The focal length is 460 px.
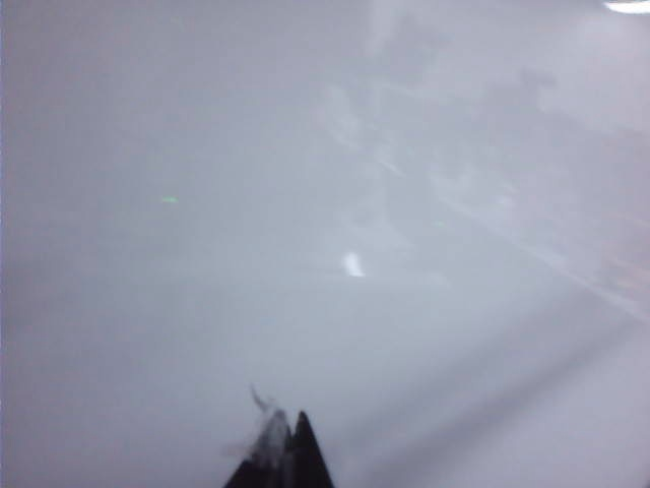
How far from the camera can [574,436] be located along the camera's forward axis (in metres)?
0.580

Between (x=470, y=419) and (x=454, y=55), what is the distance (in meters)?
0.428

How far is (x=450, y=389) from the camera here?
522 mm

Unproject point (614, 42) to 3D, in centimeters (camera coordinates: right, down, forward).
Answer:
(35.5, -25.6, 58.2)

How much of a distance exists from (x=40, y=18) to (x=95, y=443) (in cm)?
42.3

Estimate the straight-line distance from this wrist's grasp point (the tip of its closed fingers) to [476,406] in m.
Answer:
0.492

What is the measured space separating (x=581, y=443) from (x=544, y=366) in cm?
12.6

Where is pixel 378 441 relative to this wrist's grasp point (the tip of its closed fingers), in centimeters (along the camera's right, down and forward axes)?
(5.8, 17.7, 41.2)

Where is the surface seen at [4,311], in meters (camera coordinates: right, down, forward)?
(-0.310, 0.063, 0.436)

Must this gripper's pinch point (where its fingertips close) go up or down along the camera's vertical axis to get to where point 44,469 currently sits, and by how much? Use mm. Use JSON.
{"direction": "down", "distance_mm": 169}

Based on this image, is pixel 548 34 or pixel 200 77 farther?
pixel 548 34

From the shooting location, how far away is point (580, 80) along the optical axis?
0.589 meters

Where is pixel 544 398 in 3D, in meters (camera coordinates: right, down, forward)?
(0.253, 0.183, 0.555)

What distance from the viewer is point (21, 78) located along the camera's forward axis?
18.65 inches

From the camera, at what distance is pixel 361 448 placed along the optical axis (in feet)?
1.647

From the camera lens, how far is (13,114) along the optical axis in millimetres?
478

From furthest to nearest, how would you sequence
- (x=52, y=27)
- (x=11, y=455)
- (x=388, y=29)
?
(x=388, y=29)
(x=52, y=27)
(x=11, y=455)

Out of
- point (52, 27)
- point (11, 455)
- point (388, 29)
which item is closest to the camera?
point (11, 455)

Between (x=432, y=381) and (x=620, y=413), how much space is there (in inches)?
10.75

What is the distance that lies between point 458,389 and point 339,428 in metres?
0.142

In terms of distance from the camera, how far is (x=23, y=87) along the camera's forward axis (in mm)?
476

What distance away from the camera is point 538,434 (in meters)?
0.565

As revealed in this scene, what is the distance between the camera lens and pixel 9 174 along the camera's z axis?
485 mm

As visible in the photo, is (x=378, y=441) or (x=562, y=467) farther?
(x=562, y=467)

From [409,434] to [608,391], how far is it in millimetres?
269

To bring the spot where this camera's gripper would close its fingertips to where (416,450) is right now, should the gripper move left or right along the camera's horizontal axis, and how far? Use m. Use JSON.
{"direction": "right", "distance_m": 0.103}
